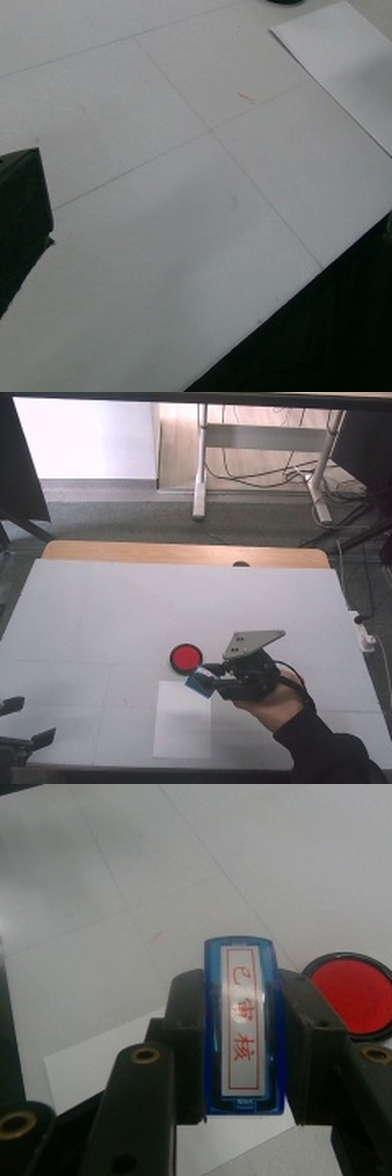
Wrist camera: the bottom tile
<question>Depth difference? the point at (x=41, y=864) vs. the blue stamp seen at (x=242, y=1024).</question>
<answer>26.1 centimetres</answer>
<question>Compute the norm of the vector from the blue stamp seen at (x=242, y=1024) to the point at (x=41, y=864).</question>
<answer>33.1 centimetres</answer>
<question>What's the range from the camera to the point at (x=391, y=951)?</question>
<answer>25.5 centimetres</answer>
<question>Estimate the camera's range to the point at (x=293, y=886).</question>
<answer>30.2 centimetres</answer>
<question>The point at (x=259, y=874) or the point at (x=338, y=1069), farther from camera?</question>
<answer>the point at (x=259, y=874)</answer>
